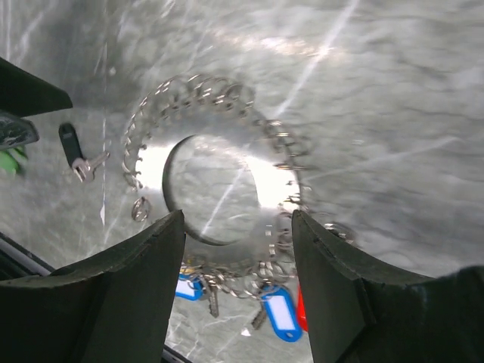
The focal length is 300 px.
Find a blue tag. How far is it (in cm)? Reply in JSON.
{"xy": [277, 302], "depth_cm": 22.2}
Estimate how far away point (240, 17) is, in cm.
18.5
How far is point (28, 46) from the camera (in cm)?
28.6
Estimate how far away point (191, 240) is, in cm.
24.6
